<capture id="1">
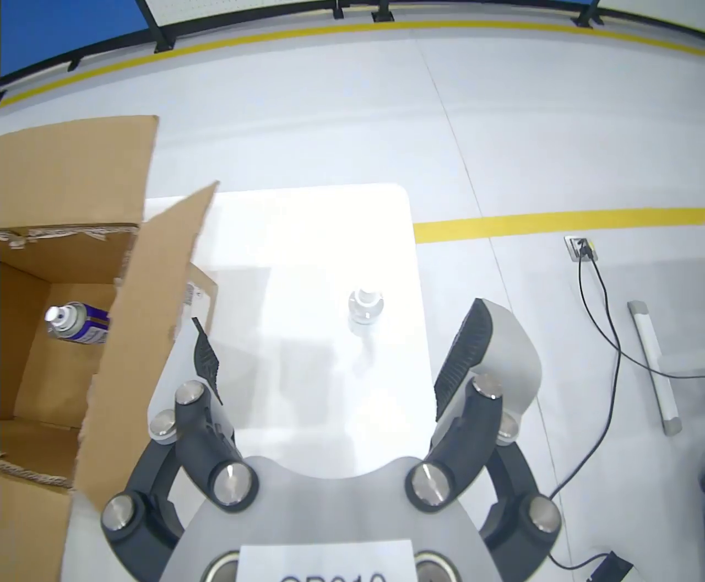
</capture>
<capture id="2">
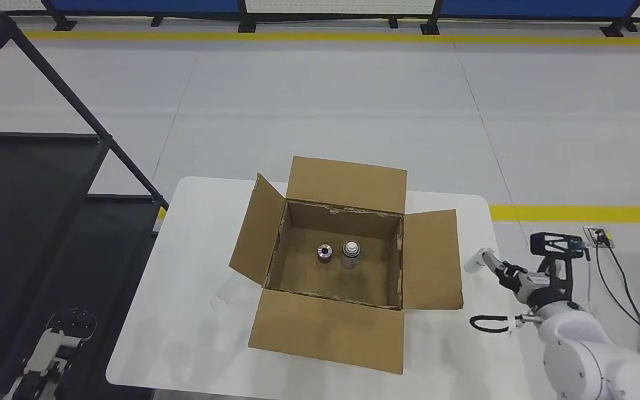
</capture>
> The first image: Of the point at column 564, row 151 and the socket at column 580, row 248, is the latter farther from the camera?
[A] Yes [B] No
B
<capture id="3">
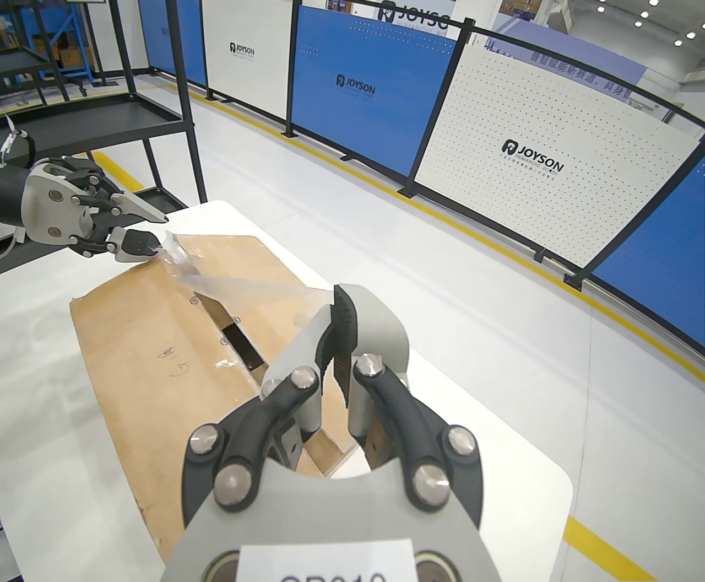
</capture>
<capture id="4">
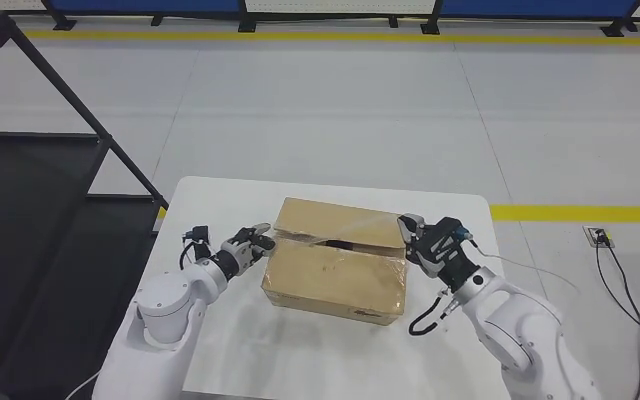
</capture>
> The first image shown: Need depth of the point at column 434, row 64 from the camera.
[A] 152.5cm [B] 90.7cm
A
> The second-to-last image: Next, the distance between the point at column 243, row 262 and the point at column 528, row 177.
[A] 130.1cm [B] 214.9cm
B
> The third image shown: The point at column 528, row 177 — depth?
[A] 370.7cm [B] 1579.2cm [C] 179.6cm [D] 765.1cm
C
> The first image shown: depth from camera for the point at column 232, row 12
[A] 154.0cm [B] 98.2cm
A
